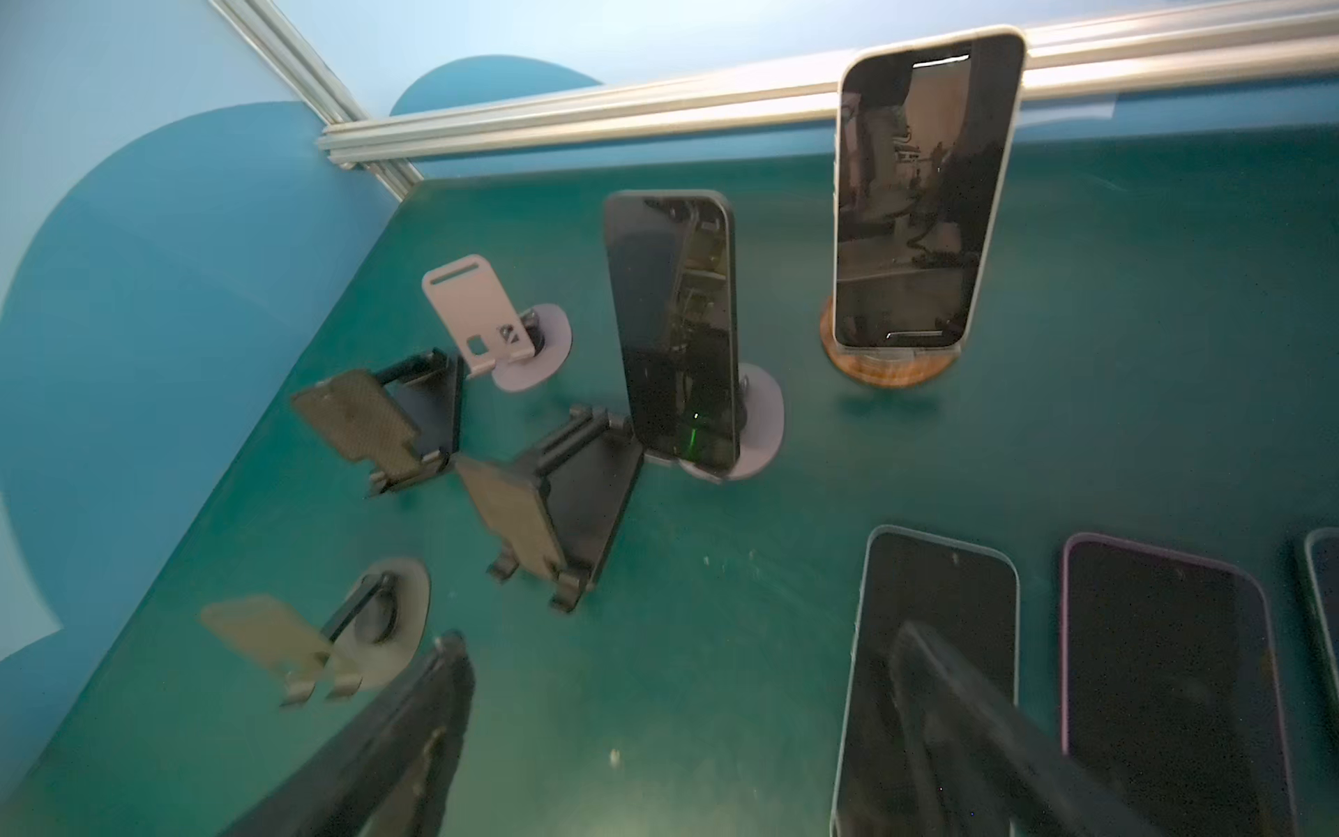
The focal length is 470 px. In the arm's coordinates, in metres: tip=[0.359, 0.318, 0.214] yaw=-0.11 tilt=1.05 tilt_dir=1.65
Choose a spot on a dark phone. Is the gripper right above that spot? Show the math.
Dark phone: at (667, 231)
Where the gripper would land: (781, 679)
Offset right in the picture ≈ -0.016 m
Offset up in the picture ≈ 0.169 m
Picture right, in the arm's axes = (cos(yaw), sin(yaw)) = (cos(-0.11), sin(-0.11)) = (0.994, -0.110)
Picture up, in the arm's axes = (-sin(yaw), cos(yaw)) = (0.110, 0.994)
Move = offset right × picture right + offset up × picture up = -0.016 × (0.994, -0.110) + 0.169 × (0.110, 0.994) = (0.003, 0.170) m
Target = tip + move = (0.359, 0.318) + (0.003, 0.170) = (0.362, 0.488) m
Distance to move = √(0.003² + 0.170²) = 0.170 m
Lined up (within 0.02 m)? 0.170 ≥ 0.02, so no
